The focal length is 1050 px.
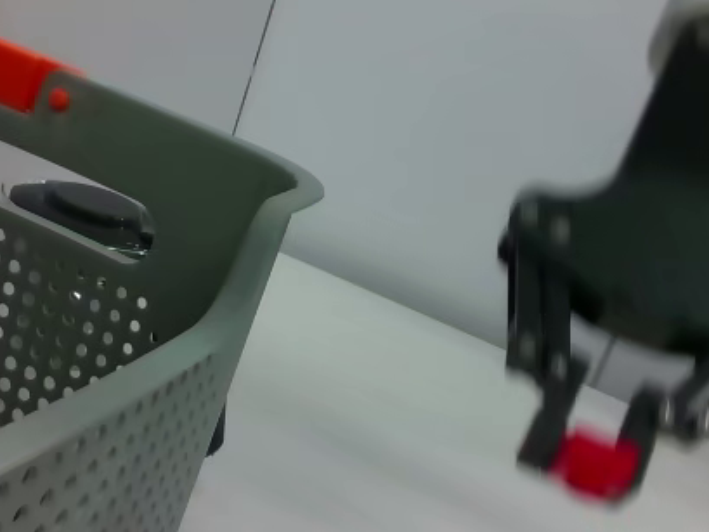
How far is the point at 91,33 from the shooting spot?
27.78 inches

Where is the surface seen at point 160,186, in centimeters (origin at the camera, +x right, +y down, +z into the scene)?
(-7.5, -3.1, 40.3)

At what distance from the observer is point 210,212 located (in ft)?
1.298

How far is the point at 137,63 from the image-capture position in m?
0.778

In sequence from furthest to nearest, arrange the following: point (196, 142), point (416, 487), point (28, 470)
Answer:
point (416, 487), point (196, 142), point (28, 470)

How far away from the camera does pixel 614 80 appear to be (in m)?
0.892

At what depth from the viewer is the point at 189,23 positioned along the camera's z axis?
831 millimetres

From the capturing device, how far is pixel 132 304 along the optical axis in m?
0.414

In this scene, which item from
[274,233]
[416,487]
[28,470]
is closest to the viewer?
[28,470]

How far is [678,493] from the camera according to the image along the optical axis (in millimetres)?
739

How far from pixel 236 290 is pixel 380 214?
0.657 metres

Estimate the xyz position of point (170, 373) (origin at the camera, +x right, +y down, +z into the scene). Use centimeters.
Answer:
(-4.7, 2.8, 26.9)

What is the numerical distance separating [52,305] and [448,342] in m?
0.497

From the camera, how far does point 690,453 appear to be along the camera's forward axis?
822mm

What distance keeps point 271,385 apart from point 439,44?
390 mm

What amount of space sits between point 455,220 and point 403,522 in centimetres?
43.0

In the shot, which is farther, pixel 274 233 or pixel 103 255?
pixel 103 255

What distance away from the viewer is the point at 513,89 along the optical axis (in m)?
0.915

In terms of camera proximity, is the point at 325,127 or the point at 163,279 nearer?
the point at 163,279

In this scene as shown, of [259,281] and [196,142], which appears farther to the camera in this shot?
[196,142]

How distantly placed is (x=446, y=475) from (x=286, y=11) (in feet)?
1.623

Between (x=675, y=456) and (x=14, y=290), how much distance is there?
547 millimetres

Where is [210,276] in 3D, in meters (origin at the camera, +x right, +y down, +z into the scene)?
(-0.055, 0.004, 0.399)
